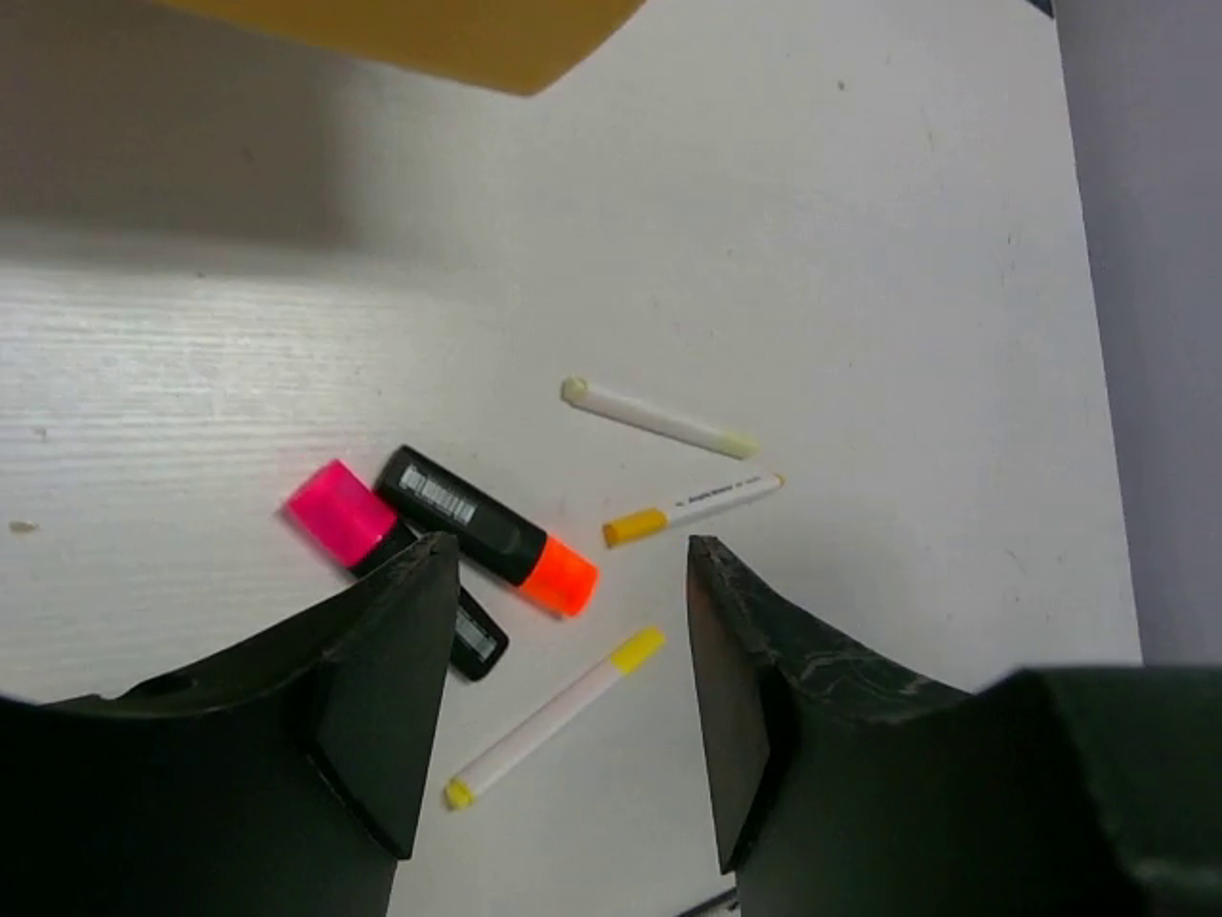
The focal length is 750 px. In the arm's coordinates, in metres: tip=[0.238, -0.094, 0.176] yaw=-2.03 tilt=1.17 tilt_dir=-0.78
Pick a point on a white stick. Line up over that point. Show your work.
White stick: at (613, 405)
Spot straight below the gripper: (321, 571)
Gap right in the picture ≈ 0.130 m
Gap up in the picture ≈ 0.082 m
Picture right, in the arm's axes = (cos(yaw), sin(yaw)) = (cos(-2.03), sin(-2.03)) = (-0.443, -0.896)
Picture up, in the arm's axes = (-sin(yaw), cos(yaw)) = (0.896, -0.443)
Move = gap right × picture right + gap up × picture up = 0.130 × (-0.443, -0.896) + 0.082 × (0.896, -0.443) = (0.016, -0.153) m
Target = tip + move = (0.238, -0.094) + (0.016, -0.153) = (0.254, -0.247) m
Length of the move = √(0.016² + (-0.153)²) = 0.154 m
Lined up before the move (within 0.02 m)? 0.154 ≥ 0.02, so no
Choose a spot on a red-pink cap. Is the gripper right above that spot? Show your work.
Red-pink cap: at (333, 505)
Spot straight below the gripper: (321, 571)
Gap right in the picture ≈ -0.002 m
Gap up in the picture ≈ 0.024 m
Picture right, in the arm's axes = (cos(yaw), sin(yaw)) = (cos(-2.03), sin(-2.03)) = (-0.443, -0.896)
Picture up, in the arm's axes = (-sin(yaw), cos(yaw)) = (0.896, -0.443)
Move = gap right × picture right + gap up × picture up = -0.002 × (-0.443, -0.896) + 0.024 × (0.896, -0.443) = (0.022, -0.009) m
Target = tip + move = (0.238, -0.094) + (0.022, -0.009) = (0.260, -0.103) m
Length of the move = √(0.022² + (-0.009)²) = 0.024 m
Lined up (within 0.02 m)? 0.024 ≥ 0.02, so no
